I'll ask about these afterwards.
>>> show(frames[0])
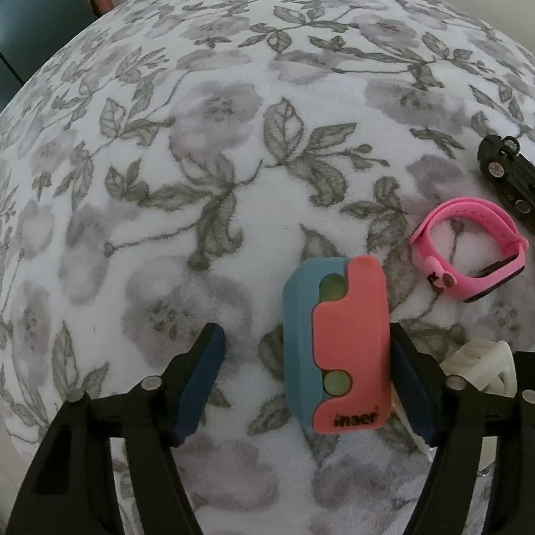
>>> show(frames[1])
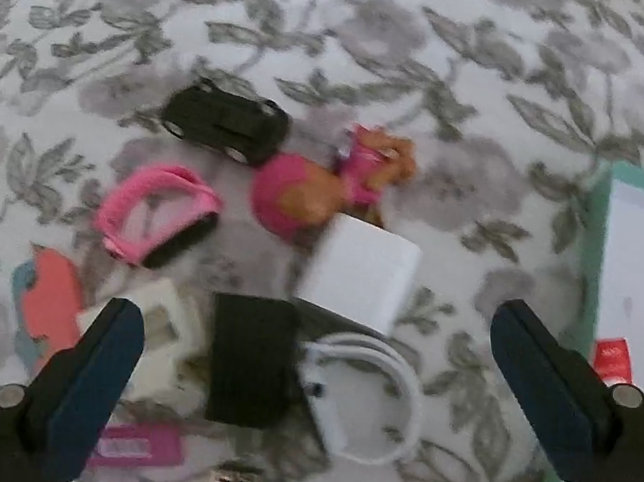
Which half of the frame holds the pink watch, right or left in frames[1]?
left

